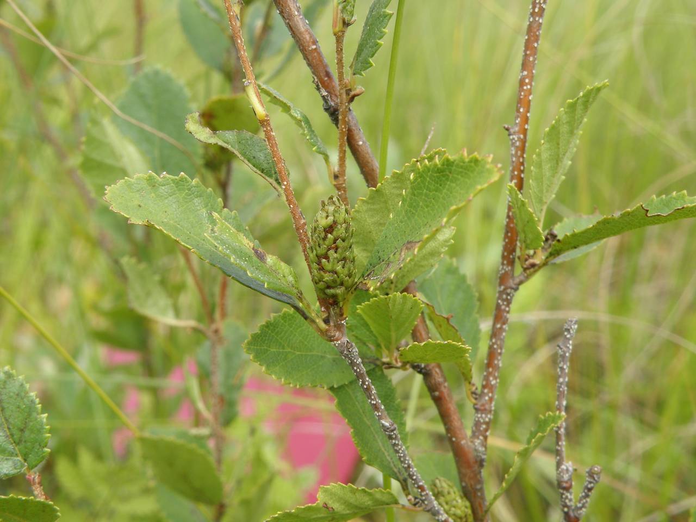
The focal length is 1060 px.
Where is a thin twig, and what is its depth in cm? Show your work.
Position in the image: (342, 117)
Edge pixels: (339, 13), (346, 206)
Apparent size = √((346 - 339)² + (206 - 13)²) = 193 px
Physical size ≈ 3.0 cm
Depth = focal length · physical size / apparent size = 1060 · 3.0 / 193 = 16.5 cm
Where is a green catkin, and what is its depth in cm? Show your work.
Position in the image: (333, 251)
Edge pixels: (331, 196), (334, 304)
Apparent size = √((334 - 331)² + (304 - 196)²) = 108 px
Physical size ≈ 1.6 cm
Depth = focal length · physical size / apparent size = 1060 · 1.6 / 108 = 15.7 cm
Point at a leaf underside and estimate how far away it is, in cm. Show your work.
Position in the image: (198, 228)
Edge pixels: (123, 179), (300, 295)
Apparent size = √((300 - 123)² + (295 - 179)²) = 212 px
Physical size ≈ 3.3 cm
Depth = focal length · physical size / apparent size = 1060 · 3.3 / 212 = 16.5 cm
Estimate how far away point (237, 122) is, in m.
0.23
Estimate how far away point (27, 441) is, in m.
0.17
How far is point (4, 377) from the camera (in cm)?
17.6
